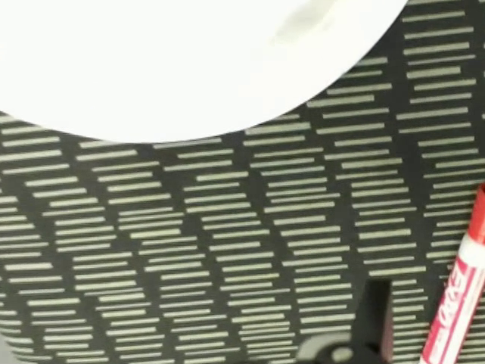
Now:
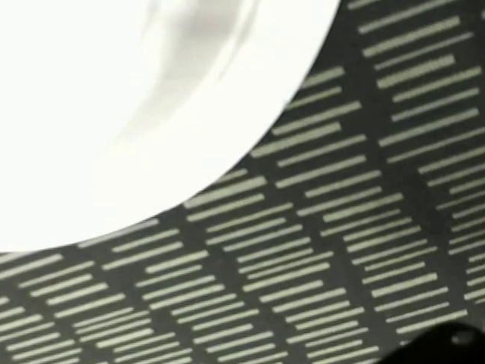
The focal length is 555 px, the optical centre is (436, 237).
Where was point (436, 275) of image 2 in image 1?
[410, 231]
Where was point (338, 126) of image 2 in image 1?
[372, 97]
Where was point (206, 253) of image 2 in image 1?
[247, 173]
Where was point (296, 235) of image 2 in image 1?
[317, 174]
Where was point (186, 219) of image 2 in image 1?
[242, 143]
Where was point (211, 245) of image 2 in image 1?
[253, 168]
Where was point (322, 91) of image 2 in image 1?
[369, 71]
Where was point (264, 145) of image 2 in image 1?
[317, 100]
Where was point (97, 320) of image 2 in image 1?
[140, 213]
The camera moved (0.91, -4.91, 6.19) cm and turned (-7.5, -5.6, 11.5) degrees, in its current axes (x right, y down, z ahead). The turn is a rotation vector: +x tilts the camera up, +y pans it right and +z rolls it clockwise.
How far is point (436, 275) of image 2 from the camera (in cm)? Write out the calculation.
In image 1: (410, 231)
Lens distortion: small
With the camera's turn undone = (410, 231) rotated by (7.5, 5.6, -11.5) degrees = (456, 158)
Disparity in y = 158 - 275 = -117 px
Pixels from centre = 158 - 237 = -79 px
Depth = (focal length * move down - pixels from centre * move ahead) / disparity = (555 * (-4.91) - (-79) * 6.19) / (-117) = (-2725.05 - (-489.01)) / (-117) = -2236.04 / (-117) = 19.1 cm
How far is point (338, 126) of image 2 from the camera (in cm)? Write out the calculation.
In image 1: (372, 97)
Lens distortion: small
With the camera's turn undone = (372, 97) rotated by (7.5, 5.6, -11.5) degrees = (390, 30)
Disparity in y = 30 - 126 = -96 px
Pixels from centre = 30 - 237 = -207 px
Depth = (focal length * move down - pixels from centre * move ahead) / disparity = (555 * (-4.91) - (-207) * 6.19) / (-96) = (-2725.05 - (-1281.33)) / (-96) = -1443.72 / (-96) = 15.0 cm
